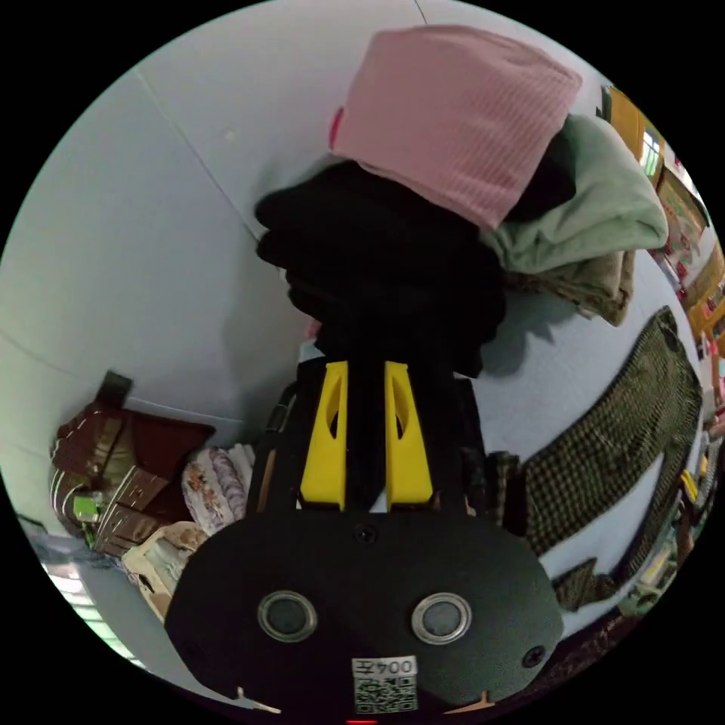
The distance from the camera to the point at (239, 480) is 57.8 cm.
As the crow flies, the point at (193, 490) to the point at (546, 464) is 101.6 cm.
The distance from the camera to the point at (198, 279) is 36.1 cm.
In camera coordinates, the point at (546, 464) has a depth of 22.8 cm.
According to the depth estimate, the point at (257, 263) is 43.6 cm from the camera.
